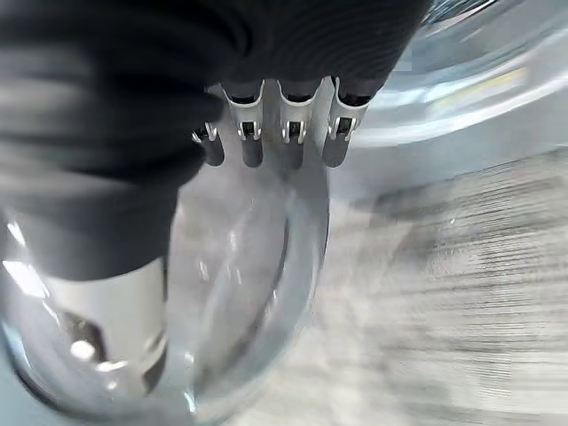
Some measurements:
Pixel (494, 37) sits 12 in from the camera.
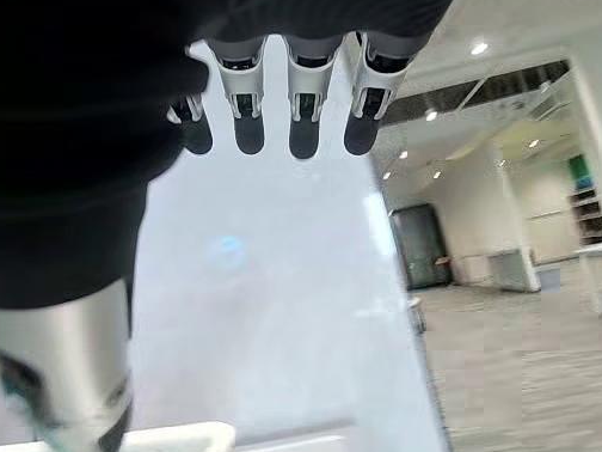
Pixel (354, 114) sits 6 in from the camera.
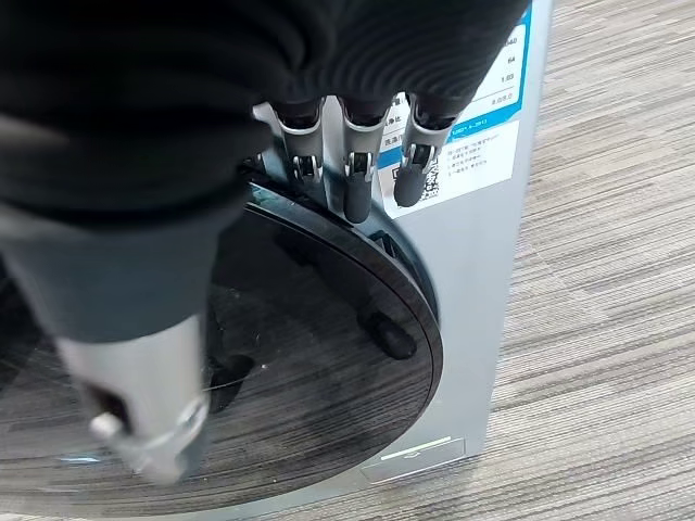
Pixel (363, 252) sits 6 in from the camera.
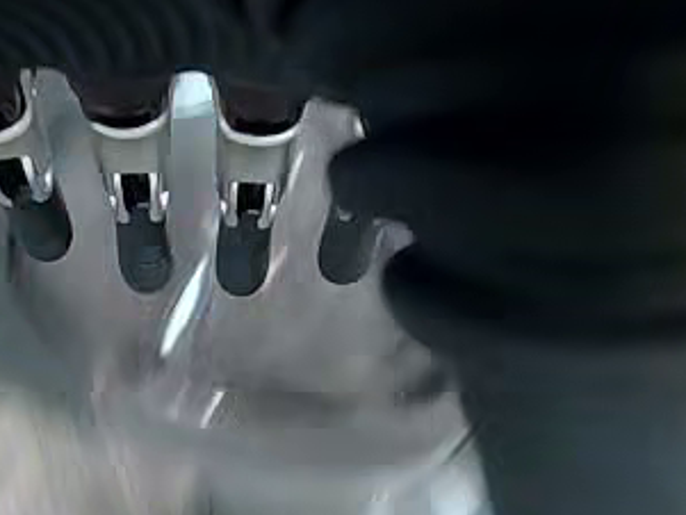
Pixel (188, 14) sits 3 in from the camera.
